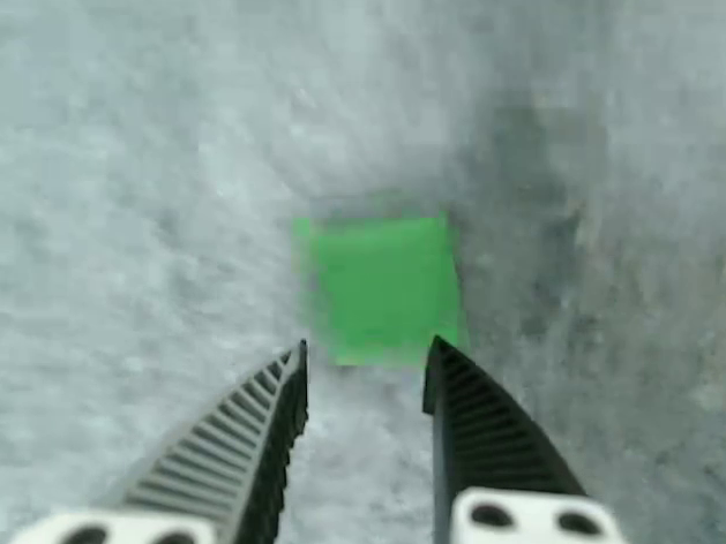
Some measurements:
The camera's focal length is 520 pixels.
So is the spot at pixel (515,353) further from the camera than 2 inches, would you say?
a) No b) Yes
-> b
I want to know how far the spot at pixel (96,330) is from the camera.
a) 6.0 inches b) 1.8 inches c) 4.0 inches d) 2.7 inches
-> a
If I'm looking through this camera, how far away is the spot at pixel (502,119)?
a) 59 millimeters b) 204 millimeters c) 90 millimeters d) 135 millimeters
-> d
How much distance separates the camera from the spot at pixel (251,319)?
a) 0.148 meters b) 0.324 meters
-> a
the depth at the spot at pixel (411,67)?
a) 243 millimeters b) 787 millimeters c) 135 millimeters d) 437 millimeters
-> c
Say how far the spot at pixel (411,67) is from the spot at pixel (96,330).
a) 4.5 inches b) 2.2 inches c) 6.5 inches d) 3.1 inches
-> a
